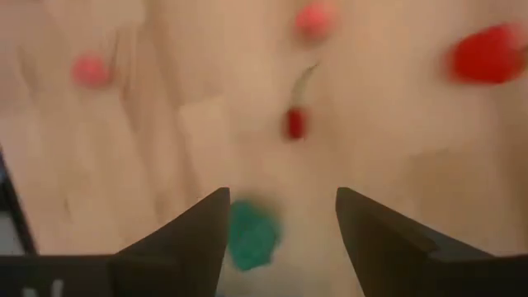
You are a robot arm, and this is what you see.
**Question:** Does the red strawberry at column 488, row 54 lie on the left-hand or right-hand side of the gripper? Reply in plain English.
**Answer:** To bring the tool in line with the red strawberry at column 488, row 54, nudge it right.

**Question:** Robot self-check: advance 15 cm in gripper direction; still short of the red strawberry at column 488, row 54?
**Answer:** no

**Question:** Where does the red strawberry at column 488, row 54 lie vertically with respect to the gripper's line of approach, according to the wrist camera in centimetres? Reply in plain English.
**Answer:** In the eye-in-hand camera, the up/down gap between the gripper's aim and the red strawberry at column 488, row 54 is 5.3 cm up.

